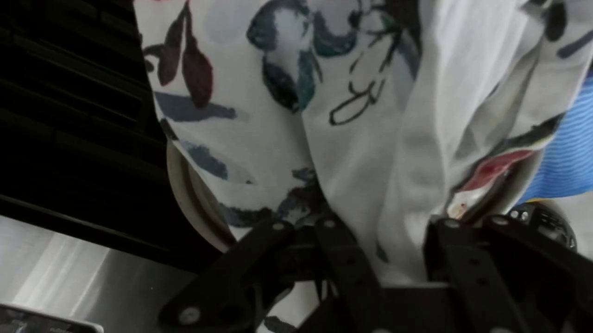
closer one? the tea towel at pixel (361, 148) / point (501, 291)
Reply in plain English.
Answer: Point (501, 291) sits closer.
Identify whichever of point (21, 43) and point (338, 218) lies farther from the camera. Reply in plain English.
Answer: Point (21, 43) is more distant.
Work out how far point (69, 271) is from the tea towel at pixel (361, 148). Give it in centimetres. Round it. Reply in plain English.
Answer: I'd say 27 centimetres.
